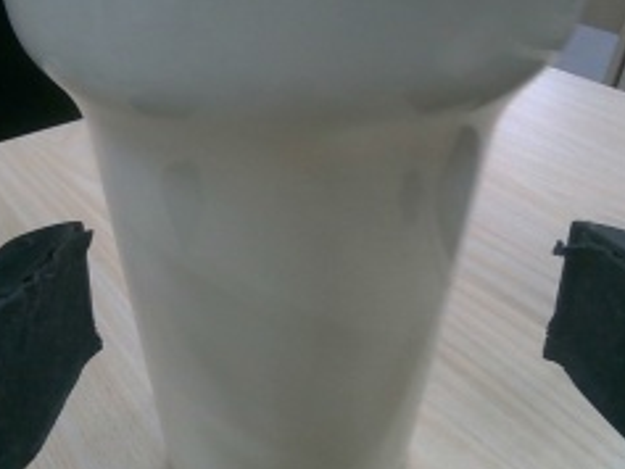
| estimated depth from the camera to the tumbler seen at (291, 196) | 0.09 m |
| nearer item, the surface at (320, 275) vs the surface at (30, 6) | the surface at (30, 6) |
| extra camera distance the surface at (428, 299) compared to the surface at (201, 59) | 0.05 m |
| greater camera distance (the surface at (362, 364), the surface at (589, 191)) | the surface at (589, 191) |
